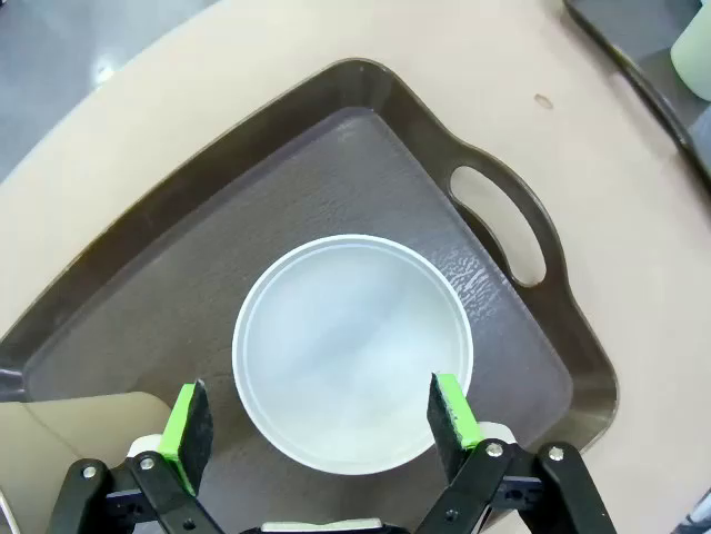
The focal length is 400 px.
camera-nearest of the white bowl located at (353, 350) and the surface at (163, 60): white bowl located at (353, 350)
range the dark textured mat located at (334, 189) to the surface at (322, 51) (centimetres): 11.4
measured distance the surface at (174, 186) to the white bowl located at (353, 350) (centimetres): 15.2
direct distance the surface at (164, 515)–the surface at (626, 402) (centimetres): 28.3
distance the surface at (163, 60) to the surface at (590, 444) (centimetres): 41.6
nearest pick (the surface at (164, 515), the surface at (649, 162)): surface at (164, 515)
the dark textured mat located at (334, 189) depth (from camera) (centimetres): 25.0
